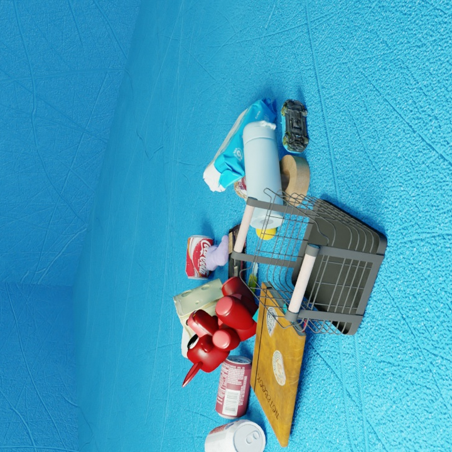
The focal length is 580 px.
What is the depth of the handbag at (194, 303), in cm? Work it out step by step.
Edges: (176, 314), (222, 295)
Actual size ≈ 10.9 cm
Size in pixels = √((222 - 176)² + (314 - 295)²) = 50 px
Distance from the camera = focal length · actual size / size in pixels = 580 · 10.9 / 50 = 126.4 cm
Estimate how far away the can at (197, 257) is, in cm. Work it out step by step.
Edges: (200, 235), (196, 279)
Actual size ≈ 10.9 cm
Size in pixels = √((200 - 196)² + (279 - 235)²) = 44 px
Distance from the camera = focal length · actual size / size in pixels = 580 · 10.9 / 44 = 143.7 cm
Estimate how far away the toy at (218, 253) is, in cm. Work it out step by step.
Edges: (227, 235), (207, 269)
Actual size ≈ 9.4 cm
Size in pixels = √((227 - 207)² + (269 - 235)²) = 39 px
Distance from the camera = focal length · actual size / size in pixels = 580 · 9.4 / 39 = 139.8 cm
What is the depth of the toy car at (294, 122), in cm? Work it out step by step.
Edges: (293, 99), (296, 153)
Actual size ≈ 9.9 cm
Size in pixels = √((296 - 293)² + (153 - 99)²) = 54 px
Distance from the camera = focal length · actual size / size in pixels = 580 · 9.9 / 54 = 106.3 cm
